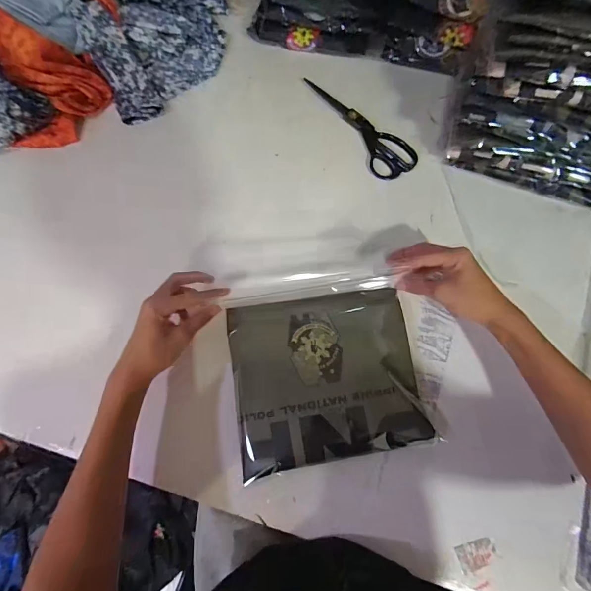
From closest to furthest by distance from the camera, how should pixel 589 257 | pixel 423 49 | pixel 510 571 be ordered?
pixel 510 571
pixel 589 257
pixel 423 49

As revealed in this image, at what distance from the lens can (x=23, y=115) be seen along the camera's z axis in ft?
1.75

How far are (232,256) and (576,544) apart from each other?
1.768 feet

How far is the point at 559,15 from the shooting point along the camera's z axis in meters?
0.36

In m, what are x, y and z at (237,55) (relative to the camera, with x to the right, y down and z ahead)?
(-0.104, -0.427, 0.623)

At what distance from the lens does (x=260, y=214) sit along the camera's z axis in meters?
0.56

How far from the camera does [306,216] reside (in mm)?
556

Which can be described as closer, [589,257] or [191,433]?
[191,433]

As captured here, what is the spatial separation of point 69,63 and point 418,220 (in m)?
0.61

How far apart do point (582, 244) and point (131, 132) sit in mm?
712

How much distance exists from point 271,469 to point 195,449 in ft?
0.33

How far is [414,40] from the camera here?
581 mm

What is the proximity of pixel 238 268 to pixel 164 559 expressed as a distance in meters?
0.92

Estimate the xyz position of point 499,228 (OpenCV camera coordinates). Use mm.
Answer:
(302, -99, 518)

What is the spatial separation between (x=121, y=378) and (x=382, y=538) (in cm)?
33.3

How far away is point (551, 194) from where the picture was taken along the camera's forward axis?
53.0 centimetres

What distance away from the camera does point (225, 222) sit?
542 millimetres

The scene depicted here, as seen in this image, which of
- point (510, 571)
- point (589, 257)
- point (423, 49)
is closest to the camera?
point (510, 571)

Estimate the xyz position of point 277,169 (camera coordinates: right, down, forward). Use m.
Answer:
(-0.030, -0.206, 0.571)

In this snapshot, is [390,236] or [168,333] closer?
[168,333]

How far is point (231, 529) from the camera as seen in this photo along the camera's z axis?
455mm

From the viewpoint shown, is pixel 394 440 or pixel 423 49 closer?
pixel 394 440

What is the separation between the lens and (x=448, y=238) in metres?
0.51
